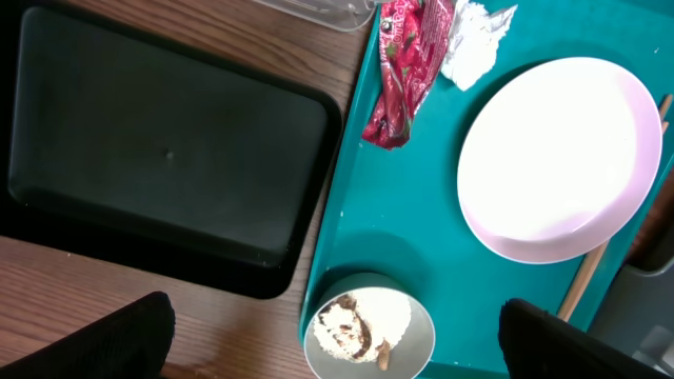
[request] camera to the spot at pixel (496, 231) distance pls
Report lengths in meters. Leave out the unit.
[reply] 0.328
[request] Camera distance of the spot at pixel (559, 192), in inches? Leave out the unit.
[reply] 12.9
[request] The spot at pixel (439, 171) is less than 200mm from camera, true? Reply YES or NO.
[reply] NO
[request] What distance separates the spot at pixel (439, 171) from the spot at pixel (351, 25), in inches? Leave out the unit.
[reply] 5.8
